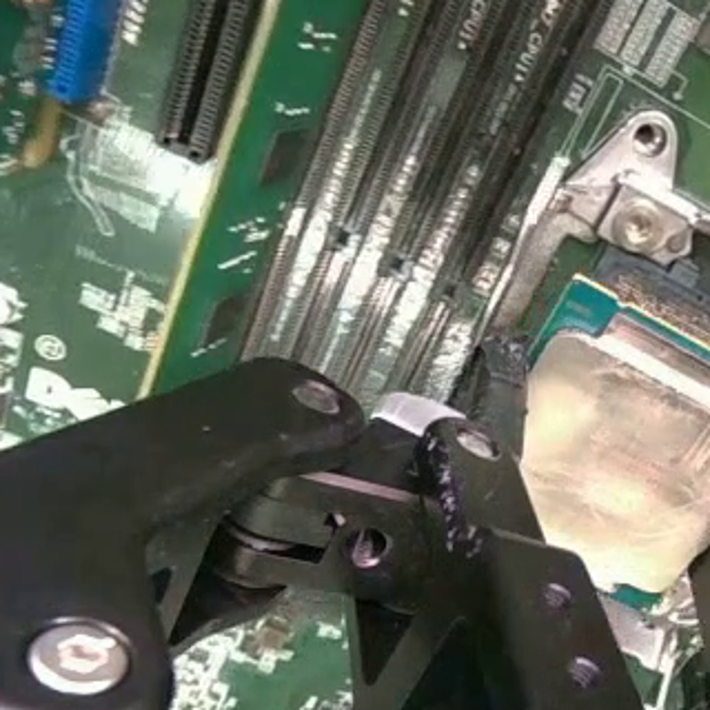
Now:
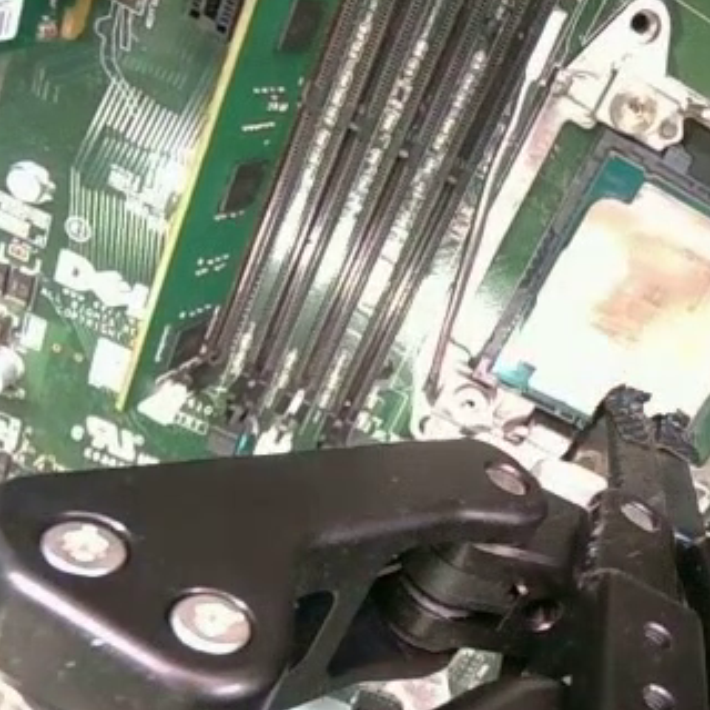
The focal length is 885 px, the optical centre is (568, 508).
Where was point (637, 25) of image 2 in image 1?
[642, 138]
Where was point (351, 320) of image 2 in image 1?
hidden
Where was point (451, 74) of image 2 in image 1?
[443, 190]
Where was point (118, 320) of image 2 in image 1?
hidden
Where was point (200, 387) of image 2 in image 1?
hidden
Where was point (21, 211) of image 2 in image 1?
out of view
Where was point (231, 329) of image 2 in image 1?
hidden
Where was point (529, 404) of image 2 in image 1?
hidden
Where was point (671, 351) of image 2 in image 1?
hidden
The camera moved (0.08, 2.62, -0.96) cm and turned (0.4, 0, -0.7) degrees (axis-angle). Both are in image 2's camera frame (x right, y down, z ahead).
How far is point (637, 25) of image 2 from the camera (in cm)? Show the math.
Match in image 1: (642, 138)
Lens distortion: small
With the camera's turn undone = (642, 138) rotated by (-0.4, 0, 0.7) degrees = (646, 146)
Disparity in y = 146 - 25 = 121 px
Pixels from centre = 146 - 508 = -362 px
Depth = (focal length * move down - pixels from centre * move ahead) / disparity = (885 * 2.62 - (-362) * (-0.96)) / 121 = (2318.7 - 347.52) / 121 = 1971.18 / 121 = 16.3 cm
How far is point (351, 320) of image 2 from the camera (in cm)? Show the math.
Match in image 1: hidden, so can't triangulate
Estimated depth: about 18.8 cm
